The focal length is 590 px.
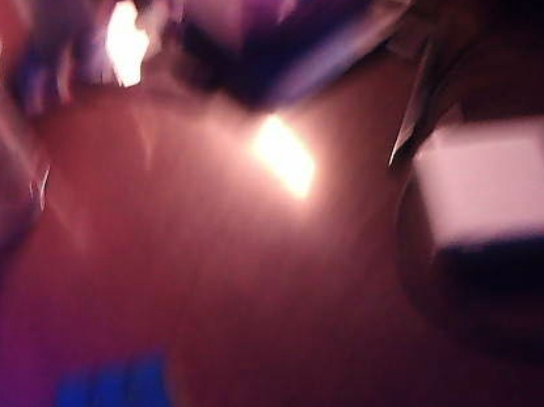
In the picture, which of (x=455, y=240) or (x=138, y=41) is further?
(x=138, y=41)

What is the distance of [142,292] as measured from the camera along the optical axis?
38.9 centimetres

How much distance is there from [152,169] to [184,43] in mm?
135

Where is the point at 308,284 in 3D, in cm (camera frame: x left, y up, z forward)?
(-2.4, -5.2, 38.4)

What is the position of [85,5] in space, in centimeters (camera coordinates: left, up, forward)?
(16.2, 17.2, 51.7)

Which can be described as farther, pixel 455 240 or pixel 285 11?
pixel 285 11

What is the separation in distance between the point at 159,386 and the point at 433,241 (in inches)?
7.96

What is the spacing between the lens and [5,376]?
0.360 meters

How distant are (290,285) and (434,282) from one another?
0.089 meters

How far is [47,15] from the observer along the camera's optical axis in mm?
509

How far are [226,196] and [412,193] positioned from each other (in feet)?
0.426

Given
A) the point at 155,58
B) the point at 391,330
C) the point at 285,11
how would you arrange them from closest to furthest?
the point at 391,330
the point at 285,11
the point at 155,58

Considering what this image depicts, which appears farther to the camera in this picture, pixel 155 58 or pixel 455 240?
pixel 155 58

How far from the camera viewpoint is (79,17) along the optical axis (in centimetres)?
51.8

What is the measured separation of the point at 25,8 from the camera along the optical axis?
50.7 cm

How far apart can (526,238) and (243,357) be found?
18.0 centimetres

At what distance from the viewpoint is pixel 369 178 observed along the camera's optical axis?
431 millimetres

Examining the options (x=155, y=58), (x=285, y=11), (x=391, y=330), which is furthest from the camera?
(x=155, y=58)

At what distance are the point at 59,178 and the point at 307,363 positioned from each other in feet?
0.789

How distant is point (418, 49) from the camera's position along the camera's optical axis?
19.85 inches

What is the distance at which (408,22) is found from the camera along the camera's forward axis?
1.694 ft

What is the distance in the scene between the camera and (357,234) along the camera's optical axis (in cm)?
40.4

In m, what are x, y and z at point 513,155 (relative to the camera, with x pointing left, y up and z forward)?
(-0.153, 0.030, 0.396)
